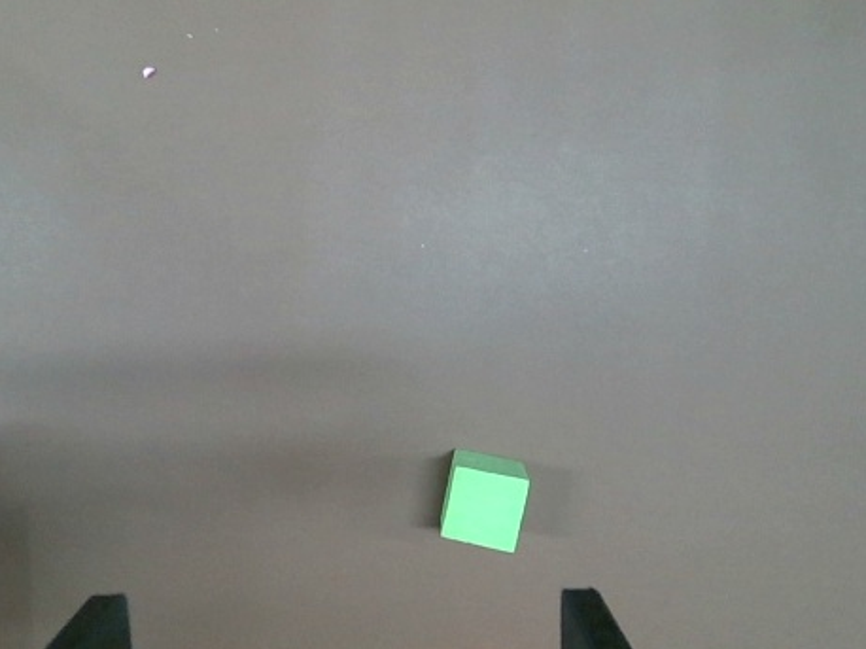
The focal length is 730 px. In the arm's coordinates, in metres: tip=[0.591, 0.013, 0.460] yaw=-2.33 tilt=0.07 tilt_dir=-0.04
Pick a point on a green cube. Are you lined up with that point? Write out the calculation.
Green cube: at (486, 492)
Going straight down, the gripper lands at: (401, 367)
Gap right in the image ≈ 0.068 m
Gap up in the image ≈ -0.093 m
Image right, in the arm's axes = (cos(yaw), sin(yaw)) = (cos(-2.33), sin(-2.33)) = (-0.688, -0.725)
Image up, in the arm's axes = (-sin(yaw), cos(yaw)) = (0.725, -0.688)
Move = gap right × image right + gap up × image up = 0.068 × (-0.688, -0.725) + (-0.093) × (0.725, -0.688) = (-0.114, 0.015) m
New position = tip + move = (0.591, 0.013) + (-0.114, 0.015) = (0.477, 0.028) m
Length of the move = √((-0.114)² + 0.015²) = 0.115 m
Lined up (within 0.02 m)? 0.115 ≥ 0.02, so no
